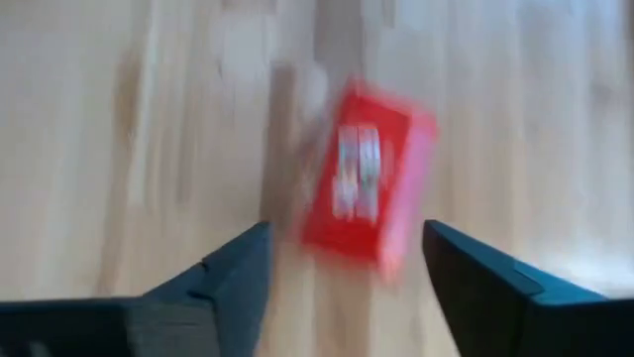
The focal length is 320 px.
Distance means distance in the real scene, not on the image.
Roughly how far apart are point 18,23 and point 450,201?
1.087 ft

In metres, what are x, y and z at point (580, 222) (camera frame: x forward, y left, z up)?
(0.292, -0.235, -0.041)

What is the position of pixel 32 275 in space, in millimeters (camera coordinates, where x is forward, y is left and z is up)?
(194, 178, -59)

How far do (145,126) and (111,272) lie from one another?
0.320 feet

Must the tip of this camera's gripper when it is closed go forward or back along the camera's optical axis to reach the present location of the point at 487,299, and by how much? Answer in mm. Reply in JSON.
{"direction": "back", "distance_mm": 39}

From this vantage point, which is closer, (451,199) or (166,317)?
(166,317)

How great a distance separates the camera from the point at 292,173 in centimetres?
23.8

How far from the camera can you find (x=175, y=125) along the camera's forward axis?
0.223 m

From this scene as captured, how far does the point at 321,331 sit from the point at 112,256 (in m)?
0.149

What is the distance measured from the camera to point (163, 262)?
0.694 ft

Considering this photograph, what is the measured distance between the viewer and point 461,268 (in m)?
0.081

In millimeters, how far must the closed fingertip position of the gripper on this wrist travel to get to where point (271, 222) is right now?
131

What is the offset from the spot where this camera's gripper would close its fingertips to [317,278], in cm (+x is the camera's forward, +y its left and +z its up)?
(12.4, 1.5, -5.4)

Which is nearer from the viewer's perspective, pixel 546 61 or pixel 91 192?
pixel 91 192

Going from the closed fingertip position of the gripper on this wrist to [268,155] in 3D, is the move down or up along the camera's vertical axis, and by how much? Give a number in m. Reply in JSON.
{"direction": "up", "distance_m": 0.035}

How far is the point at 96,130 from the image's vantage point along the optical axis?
21.2 centimetres

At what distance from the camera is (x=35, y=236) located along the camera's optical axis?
0.197 meters

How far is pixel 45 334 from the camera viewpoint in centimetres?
3.6

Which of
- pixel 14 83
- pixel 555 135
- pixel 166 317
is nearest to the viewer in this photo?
pixel 166 317

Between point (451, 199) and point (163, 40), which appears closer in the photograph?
point (163, 40)

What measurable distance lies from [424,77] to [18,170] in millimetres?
297

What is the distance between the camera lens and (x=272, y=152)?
0.237 metres

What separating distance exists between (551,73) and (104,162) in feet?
1.263

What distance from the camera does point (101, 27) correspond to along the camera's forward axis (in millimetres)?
220

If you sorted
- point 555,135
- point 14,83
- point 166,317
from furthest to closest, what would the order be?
point 555,135
point 14,83
point 166,317

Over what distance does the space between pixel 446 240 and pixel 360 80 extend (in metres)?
0.196

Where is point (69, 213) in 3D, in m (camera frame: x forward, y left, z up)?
(0.202, 0.161, -0.023)
